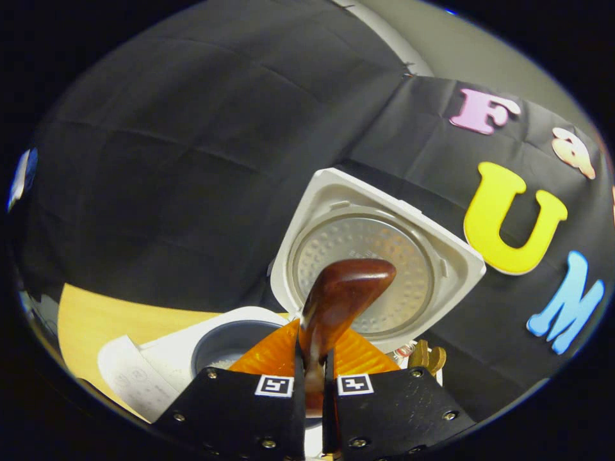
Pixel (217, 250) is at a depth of 94 cm.
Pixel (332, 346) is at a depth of 9 cm.
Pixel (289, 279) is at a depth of 27 cm.
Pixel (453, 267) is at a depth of 17 cm.
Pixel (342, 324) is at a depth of 8 cm.
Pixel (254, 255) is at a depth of 93 cm.
